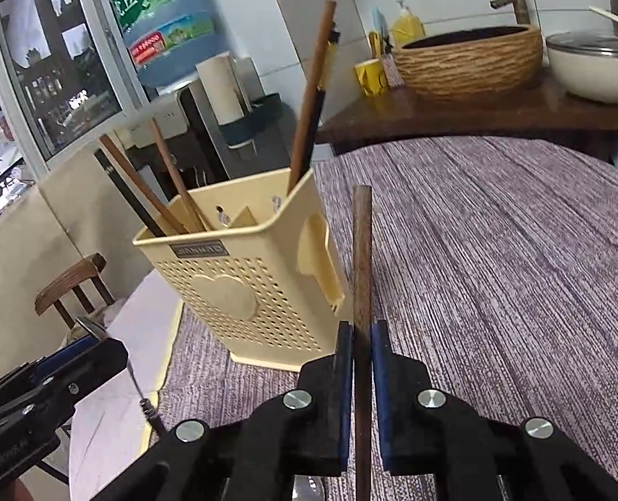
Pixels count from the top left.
Query: How far back from the lens is the spot at pixel (355, 61)? Answer in mm. Answer in a sentence.
Result: In this image, the depth of the spot at pixel (355, 61) is roughly 1004 millimeters.
Query: Need depth of the spot at pixel (330, 342) from the camera. Answer in mm. Answer in a sentence.
Result: The distance from the camera to the spot at pixel (330, 342) is 251 millimeters.
Query: camera to the spot at pixel (389, 418) distance pls
Answer in mm. Answer in a sentence.
Result: Along the camera's viewing axis, the spot at pixel (389, 418) is 74 millimeters out.
Query: Is the spot at pixel (438, 400) located more distant from the camera compared to the spot at pixel (292, 143)? Yes or no?
Result: no
Query: Tell me the distance between the camera and the spot at pixel (82, 158). Answer in mm. Answer in a sentence.
Result: From the lens, the spot at pixel (82, 158) is about 851 millimeters away.
Query: Estimate the true distance between the spot at pixel (389, 418) and the spot at pixel (330, 342). Answer in mm. Answer in a sentence.
Result: The actual distance between the spot at pixel (389, 418) and the spot at pixel (330, 342) is close to 179 millimeters.
